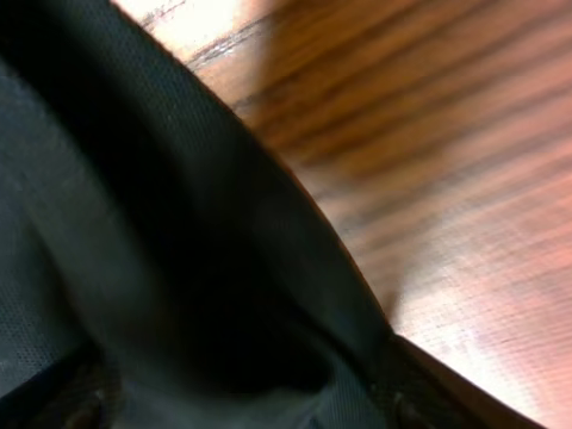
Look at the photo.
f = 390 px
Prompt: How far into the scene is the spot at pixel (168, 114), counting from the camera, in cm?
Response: around 6.4cm

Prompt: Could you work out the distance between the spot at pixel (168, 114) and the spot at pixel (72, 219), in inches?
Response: around 1.2in

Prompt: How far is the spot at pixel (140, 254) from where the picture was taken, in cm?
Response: around 7.6cm

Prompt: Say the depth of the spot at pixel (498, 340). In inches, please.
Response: around 4.0in

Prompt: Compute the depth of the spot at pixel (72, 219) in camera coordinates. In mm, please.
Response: around 72mm

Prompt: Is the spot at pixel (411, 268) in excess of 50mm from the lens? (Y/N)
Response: Y

